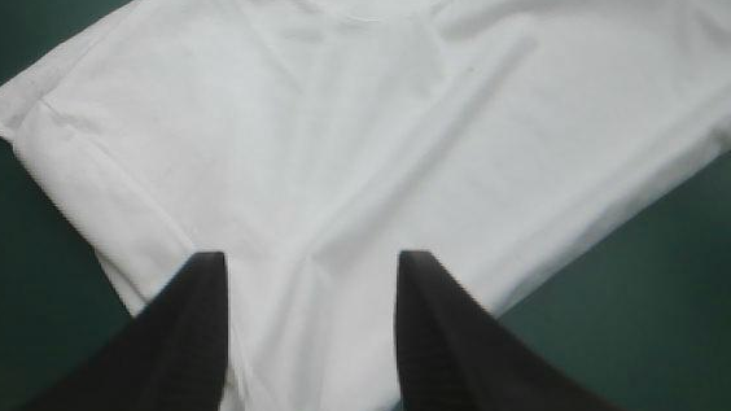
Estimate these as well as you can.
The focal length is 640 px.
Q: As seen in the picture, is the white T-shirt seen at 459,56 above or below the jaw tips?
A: above
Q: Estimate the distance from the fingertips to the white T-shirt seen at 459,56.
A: 334mm
